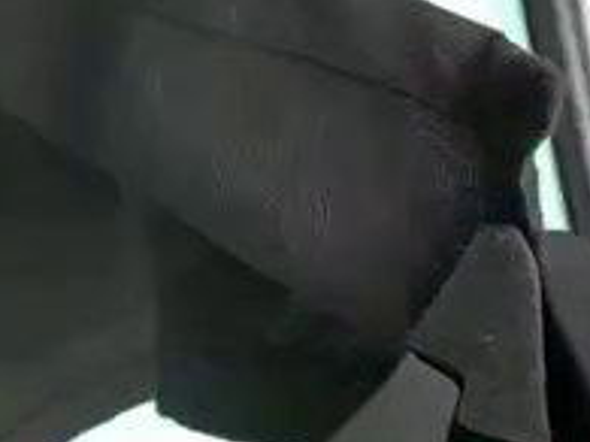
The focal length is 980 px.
distance camera to point <570, 164>: 410 mm
point <564, 128> camera depth: 402 mm
nearest pick (point <361, 440>, point <458, 98>): point <361, 440>
